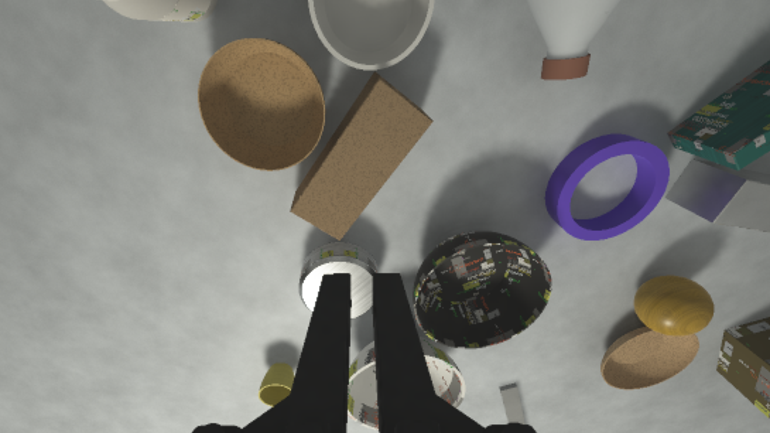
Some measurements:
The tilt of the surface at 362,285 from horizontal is 0 deg.
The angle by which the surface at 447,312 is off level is 58 deg.
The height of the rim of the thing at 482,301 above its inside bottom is 52 millimeters.
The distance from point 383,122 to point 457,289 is 219 millimeters.
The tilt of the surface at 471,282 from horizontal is 0 deg.
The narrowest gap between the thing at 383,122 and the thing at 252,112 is 11 millimeters.
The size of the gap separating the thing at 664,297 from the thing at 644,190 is 90 millimeters.
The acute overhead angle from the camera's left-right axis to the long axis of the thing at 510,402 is 71 deg.
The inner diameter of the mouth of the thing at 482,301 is 129 millimeters.
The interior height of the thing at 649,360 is 23 millimeters.
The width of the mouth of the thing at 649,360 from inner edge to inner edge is 113 millimeters.
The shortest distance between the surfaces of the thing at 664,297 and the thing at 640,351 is 8 millimeters.
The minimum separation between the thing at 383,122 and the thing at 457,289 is 83 millimeters.
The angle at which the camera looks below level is 62 deg.
